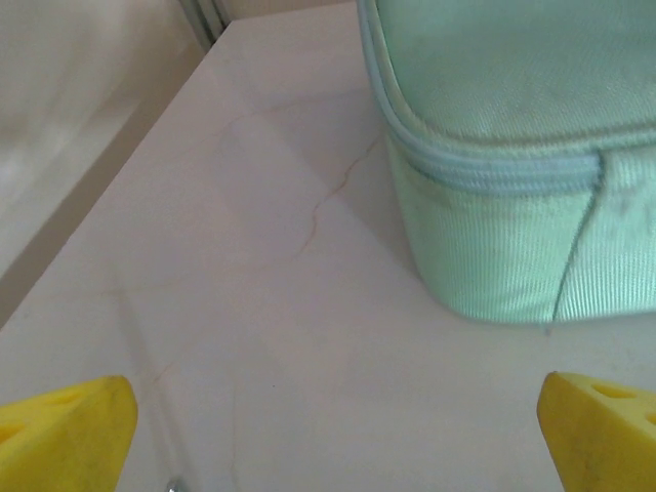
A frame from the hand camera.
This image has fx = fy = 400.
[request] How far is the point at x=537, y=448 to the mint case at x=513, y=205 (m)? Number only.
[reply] 0.088
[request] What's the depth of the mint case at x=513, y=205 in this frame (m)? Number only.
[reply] 0.116
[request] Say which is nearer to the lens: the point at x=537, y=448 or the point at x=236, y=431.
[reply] point at x=537, y=448
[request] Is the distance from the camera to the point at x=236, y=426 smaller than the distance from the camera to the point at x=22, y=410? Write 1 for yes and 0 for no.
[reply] 0
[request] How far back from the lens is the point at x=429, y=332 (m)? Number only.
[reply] 0.176
